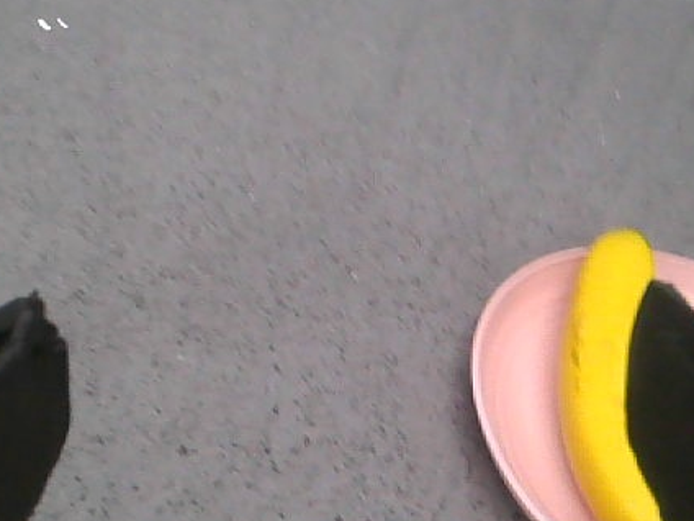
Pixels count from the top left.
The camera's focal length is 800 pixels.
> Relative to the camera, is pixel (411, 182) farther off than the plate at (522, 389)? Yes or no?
yes
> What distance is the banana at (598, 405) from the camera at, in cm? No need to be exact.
around 33 cm
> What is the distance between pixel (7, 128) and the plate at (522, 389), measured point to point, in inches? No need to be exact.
around 12 in
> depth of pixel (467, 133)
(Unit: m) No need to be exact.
around 0.52 m
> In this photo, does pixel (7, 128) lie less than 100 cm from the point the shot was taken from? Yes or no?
yes
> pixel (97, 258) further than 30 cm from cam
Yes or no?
yes
